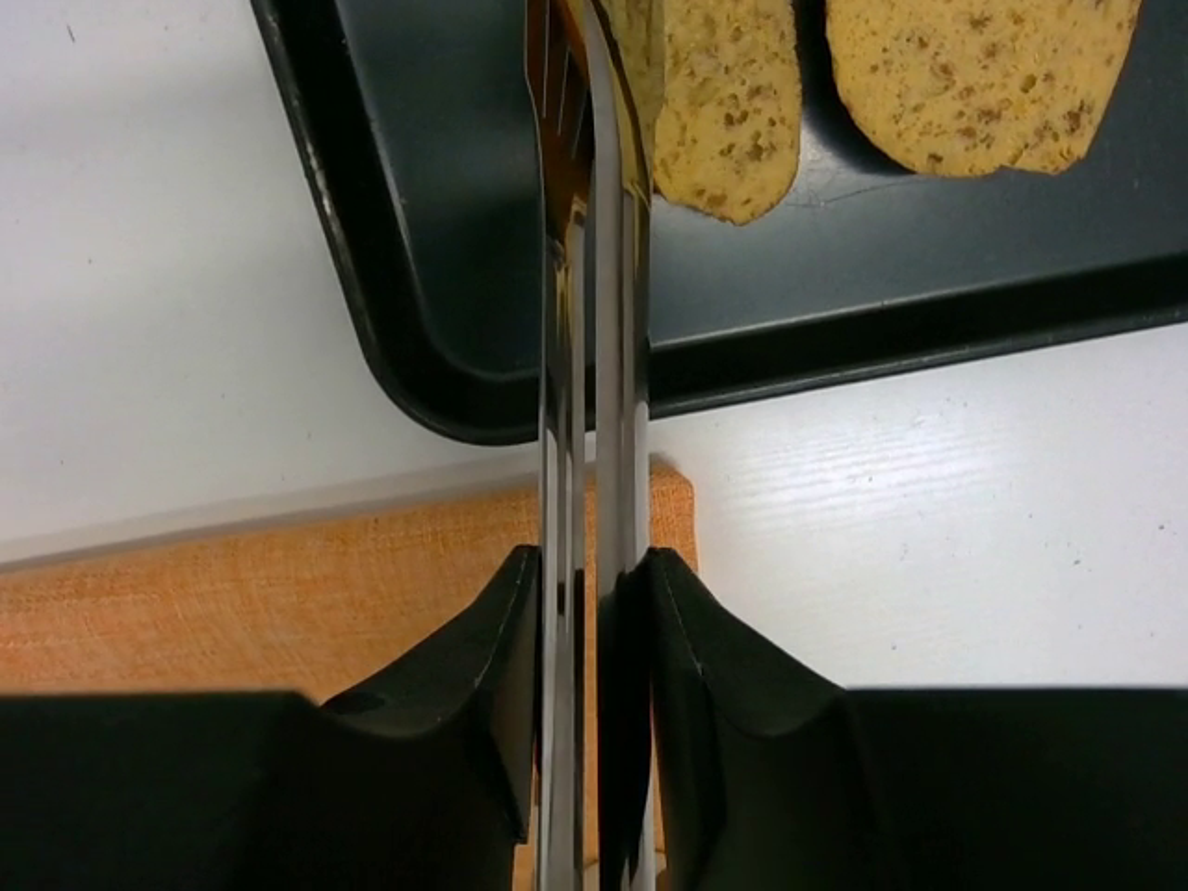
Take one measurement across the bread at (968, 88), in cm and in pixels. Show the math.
Actual size ≈ 7.3 cm
Edges: (839, 88), (1112, 88)
Size in pixels = 1112 − 839 = 273 px
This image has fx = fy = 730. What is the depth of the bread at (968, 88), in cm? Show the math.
Distance = focal length × actual size / size in pixels = 730 × 7.3 / 273 = 19.5 cm
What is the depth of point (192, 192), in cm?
21.9
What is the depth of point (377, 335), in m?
0.22
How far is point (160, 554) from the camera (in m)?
0.25
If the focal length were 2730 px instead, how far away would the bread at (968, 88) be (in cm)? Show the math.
Distance = focal length × actual size / size in pixels = 2730 × 7.3 / 273 = 73.0 cm
